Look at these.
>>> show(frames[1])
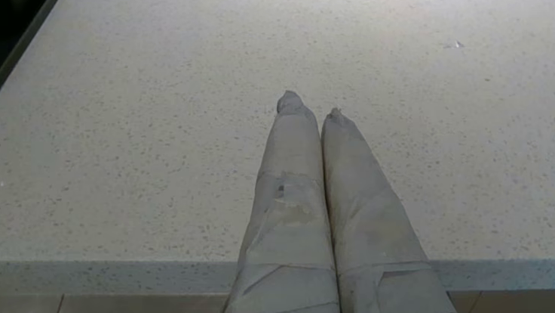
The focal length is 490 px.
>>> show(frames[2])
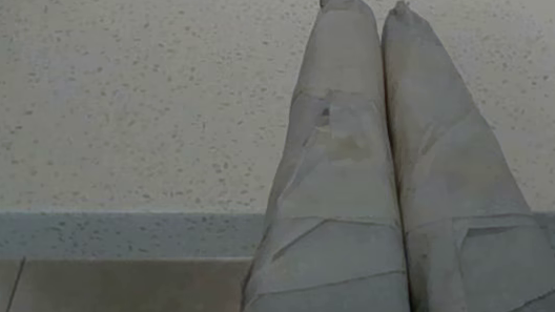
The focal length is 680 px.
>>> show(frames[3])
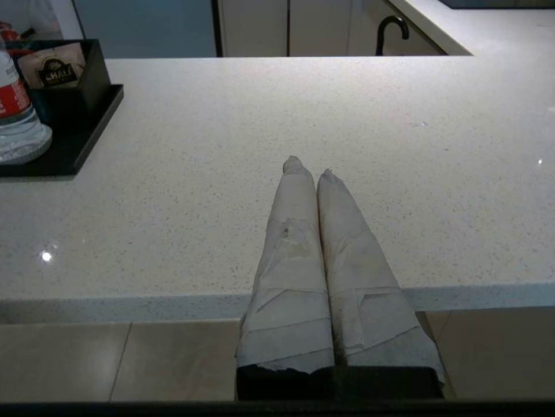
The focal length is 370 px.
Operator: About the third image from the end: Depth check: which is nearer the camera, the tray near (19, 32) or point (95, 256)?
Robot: point (95, 256)
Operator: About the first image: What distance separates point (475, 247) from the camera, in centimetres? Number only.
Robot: 34.6
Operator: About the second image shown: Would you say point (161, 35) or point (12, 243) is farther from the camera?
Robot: point (161, 35)
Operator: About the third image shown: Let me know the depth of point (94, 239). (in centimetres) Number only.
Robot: 38.4
